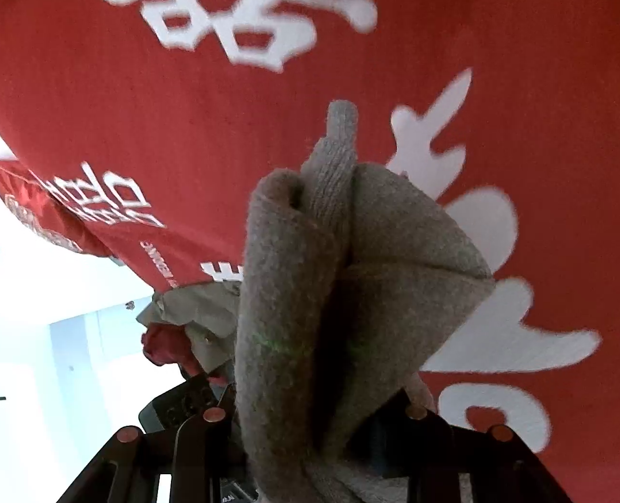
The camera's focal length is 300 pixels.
**Tell me how far it is between the point at column 164, row 402 and the point at column 218, row 423. Give it in centimetres. Leave out the unit.**
21.6

**Give me the depth of the point at column 164, row 402. Give it in centimetres. Leave out the unit.**
23.3

**How far do you reckon the point at column 507, row 115 is from the point at column 188, row 448? Give it in centimetres. Leave out the unit.**
23.0

**What's the range from the camera to the point at column 252, row 82? Give it in centimetres. Leave out the unit.**
23.1

**How far from the camera would you say the point at column 507, row 115 is? Give it in centimetres. Leave out the unit.**
14.4

**In this photo, does the point at column 218, row 423 lie less than 10 cm from the point the shot was taken from? Answer yes or no.**
Yes.

**What's the range from the camera to the point at column 68, row 224? Give it in centimetres. Leave out the unit.**
49.8

**Is the point at column 183, row 294 farther from the camera than the point at column 188, row 448? Answer yes or no.**
Yes.

